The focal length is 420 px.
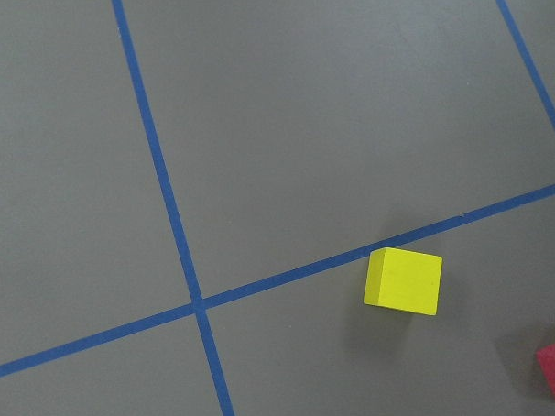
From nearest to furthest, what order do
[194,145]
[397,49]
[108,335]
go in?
1. [108,335]
2. [194,145]
3. [397,49]

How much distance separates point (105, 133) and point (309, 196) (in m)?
0.21

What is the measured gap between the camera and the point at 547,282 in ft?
1.32

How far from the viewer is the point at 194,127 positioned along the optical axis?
41.5 centimetres

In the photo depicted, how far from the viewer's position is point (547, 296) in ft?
1.31

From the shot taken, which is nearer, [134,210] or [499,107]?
[134,210]

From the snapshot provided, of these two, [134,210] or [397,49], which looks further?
[397,49]

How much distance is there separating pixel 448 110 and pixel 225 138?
0.23 metres

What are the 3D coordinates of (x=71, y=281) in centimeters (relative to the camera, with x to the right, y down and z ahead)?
(-18.6, 6.7, 38.5)

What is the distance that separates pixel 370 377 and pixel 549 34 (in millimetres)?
400

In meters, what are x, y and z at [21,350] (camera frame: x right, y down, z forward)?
(-0.226, 0.126, 0.374)

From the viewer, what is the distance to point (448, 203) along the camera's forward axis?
16.24 inches

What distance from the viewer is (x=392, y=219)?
0.41 metres

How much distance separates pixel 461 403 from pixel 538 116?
11.48 inches

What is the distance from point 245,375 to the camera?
377mm

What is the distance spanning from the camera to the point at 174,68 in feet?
1.39

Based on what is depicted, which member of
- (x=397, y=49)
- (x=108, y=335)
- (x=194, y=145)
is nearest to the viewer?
(x=108, y=335)

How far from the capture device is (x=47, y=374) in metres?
0.37

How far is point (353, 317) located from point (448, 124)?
0.701 ft

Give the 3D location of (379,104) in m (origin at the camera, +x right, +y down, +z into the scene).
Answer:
(0.103, -0.105, 0.427)

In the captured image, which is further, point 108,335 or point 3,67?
point 3,67

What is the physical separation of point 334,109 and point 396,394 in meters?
0.27

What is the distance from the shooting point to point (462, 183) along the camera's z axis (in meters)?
0.42
